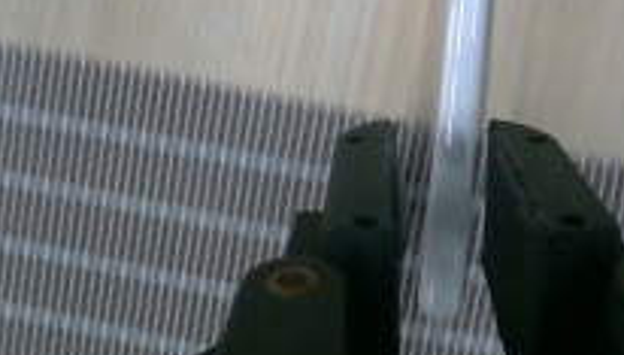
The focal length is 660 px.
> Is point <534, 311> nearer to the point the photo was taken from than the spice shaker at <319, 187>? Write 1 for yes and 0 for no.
I can't answer that: there isn't a spice shaker in the photo.
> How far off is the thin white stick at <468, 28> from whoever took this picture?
0.117 m
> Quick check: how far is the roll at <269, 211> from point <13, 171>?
I don't see the roll anywhere in the frame.
